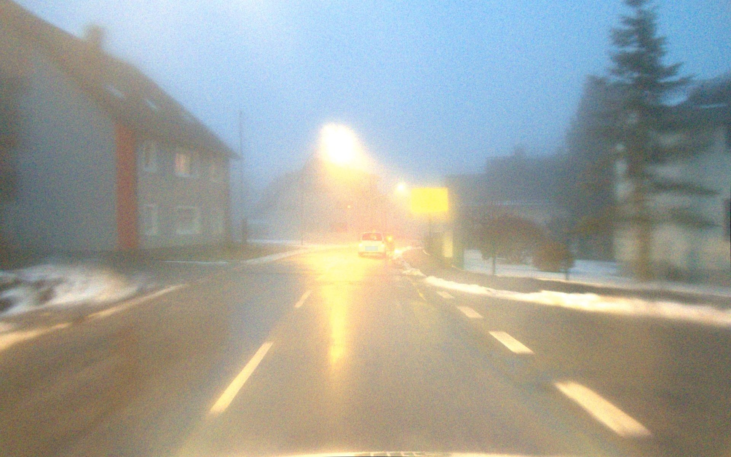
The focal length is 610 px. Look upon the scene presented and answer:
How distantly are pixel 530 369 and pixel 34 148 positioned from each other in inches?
1022

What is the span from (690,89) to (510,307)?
983 cm

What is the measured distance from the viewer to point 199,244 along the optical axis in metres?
33.1

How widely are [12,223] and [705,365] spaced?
1084 inches

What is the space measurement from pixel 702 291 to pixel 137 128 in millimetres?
21939

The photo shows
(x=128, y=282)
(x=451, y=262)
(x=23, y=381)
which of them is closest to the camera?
(x=23, y=381)

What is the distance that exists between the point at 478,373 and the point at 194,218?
28.6m

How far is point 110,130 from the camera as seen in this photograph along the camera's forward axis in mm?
26082

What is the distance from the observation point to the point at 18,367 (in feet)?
21.9

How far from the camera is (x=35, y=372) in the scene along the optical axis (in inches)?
259

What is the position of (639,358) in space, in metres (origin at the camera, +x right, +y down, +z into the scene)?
(3.18, 1.51, 7.28)

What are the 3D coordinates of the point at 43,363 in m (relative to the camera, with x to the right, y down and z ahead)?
(-3.67, 1.47, 6.88)

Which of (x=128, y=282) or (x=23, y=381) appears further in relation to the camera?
(x=128, y=282)

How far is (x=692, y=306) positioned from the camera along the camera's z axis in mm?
11479

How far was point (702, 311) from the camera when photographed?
11.4m

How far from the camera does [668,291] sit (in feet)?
47.5

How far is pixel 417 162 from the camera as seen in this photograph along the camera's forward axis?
1843 inches

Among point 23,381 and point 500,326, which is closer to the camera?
point 23,381

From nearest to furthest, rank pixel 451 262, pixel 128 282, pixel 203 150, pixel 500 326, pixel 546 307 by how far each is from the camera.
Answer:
pixel 500 326, pixel 546 307, pixel 128 282, pixel 451 262, pixel 203 150

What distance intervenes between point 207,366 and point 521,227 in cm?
1831

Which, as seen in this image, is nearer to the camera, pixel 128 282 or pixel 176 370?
pixel 176 370

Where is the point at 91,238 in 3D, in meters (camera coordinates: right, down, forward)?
(-11.94, 0.54, 26.18)

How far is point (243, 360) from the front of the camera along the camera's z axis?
694cm
